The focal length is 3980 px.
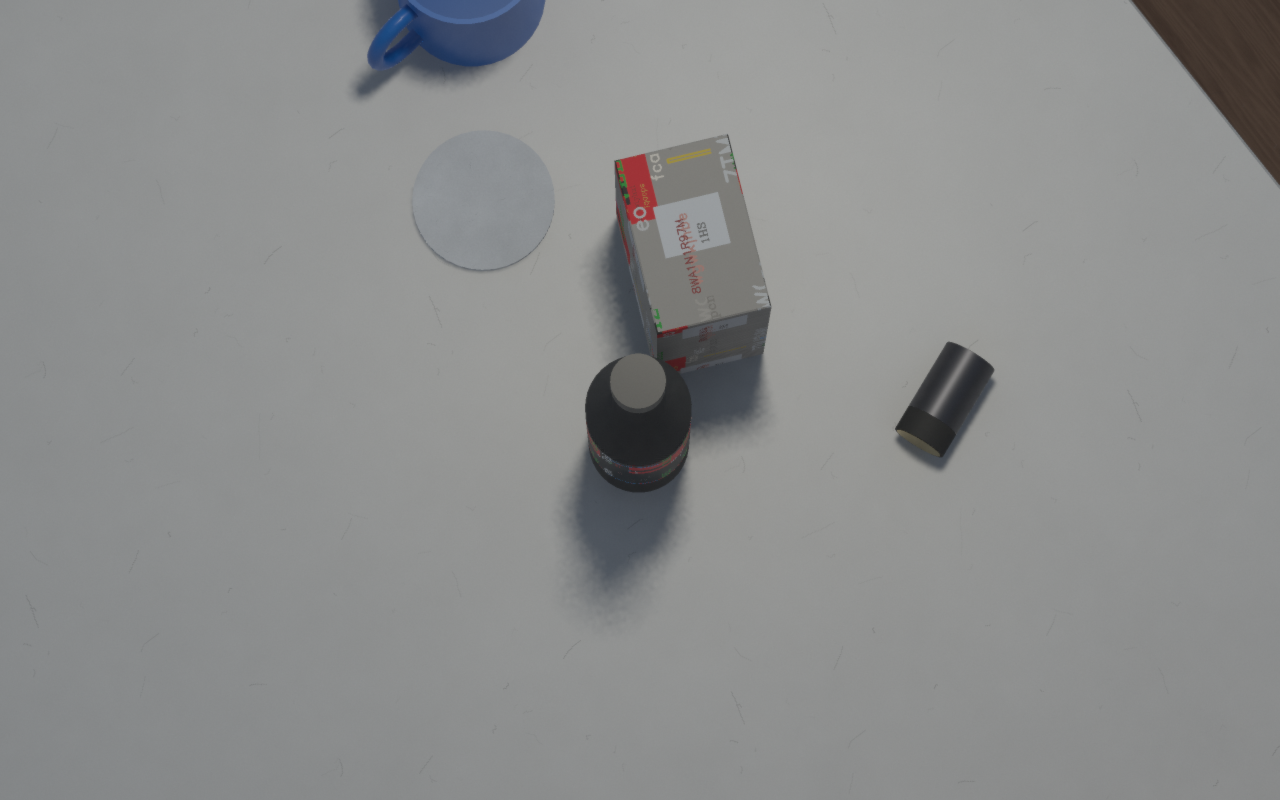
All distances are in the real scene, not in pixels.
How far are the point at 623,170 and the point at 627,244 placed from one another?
0.101 metres

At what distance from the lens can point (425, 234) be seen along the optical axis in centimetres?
238.6

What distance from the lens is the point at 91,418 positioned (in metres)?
2.373

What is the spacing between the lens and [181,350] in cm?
237.9

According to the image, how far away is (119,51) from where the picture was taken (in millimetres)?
2408

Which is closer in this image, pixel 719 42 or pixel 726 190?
pixel 726 190

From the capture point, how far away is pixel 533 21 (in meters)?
2.384

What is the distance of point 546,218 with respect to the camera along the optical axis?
2.387 m

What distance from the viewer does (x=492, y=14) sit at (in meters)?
2.305

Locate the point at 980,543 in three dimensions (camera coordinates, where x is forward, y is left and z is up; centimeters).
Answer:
(236.0, -20.2, -8.5)

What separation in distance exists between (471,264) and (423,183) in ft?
0.189

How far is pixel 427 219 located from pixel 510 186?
0.176 feet

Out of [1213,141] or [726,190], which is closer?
[726,190]

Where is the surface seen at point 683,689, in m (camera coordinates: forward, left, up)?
(2.347, -0.026, -0.171)

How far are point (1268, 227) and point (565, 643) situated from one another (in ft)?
1.608

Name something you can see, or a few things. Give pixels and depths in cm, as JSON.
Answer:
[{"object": "mug", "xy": [457, 31], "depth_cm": 232.2}, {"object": "coaster", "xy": [483, 200], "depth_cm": 238.9}]

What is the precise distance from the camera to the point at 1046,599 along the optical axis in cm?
235.5
